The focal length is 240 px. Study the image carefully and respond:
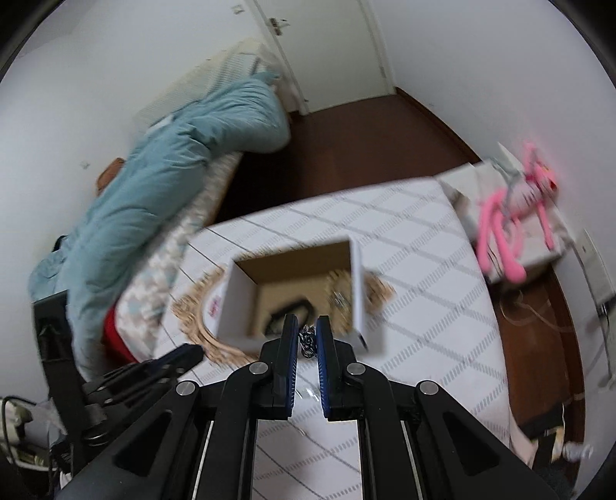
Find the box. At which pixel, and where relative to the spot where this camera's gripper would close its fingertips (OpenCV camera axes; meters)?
(238, 303), offset (-0.099, 0.024, 0.203)

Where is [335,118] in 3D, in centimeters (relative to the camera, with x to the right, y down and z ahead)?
(24.4, -118.5, 170.5)

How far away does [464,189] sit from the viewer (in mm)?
636

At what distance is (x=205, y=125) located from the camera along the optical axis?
0.676 metres

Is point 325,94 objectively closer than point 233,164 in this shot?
No

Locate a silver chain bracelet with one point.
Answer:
(307, 342)

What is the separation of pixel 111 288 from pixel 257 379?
576mm

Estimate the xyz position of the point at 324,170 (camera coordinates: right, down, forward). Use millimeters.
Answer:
(105, -521, 1289)

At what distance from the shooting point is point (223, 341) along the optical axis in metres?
0.276

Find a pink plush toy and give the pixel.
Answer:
(516, 207)

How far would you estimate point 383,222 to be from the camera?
1.219 feet

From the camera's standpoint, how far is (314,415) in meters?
0.244

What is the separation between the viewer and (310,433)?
231mm

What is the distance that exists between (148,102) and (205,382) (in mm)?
2609

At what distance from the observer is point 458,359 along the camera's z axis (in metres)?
0.220

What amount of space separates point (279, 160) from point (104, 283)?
140.0 cm

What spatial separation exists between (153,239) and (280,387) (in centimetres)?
65.3

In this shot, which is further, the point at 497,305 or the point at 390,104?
the point at 390,104

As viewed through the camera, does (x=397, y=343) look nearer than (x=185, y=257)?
Yes

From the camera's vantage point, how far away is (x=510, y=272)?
412mm
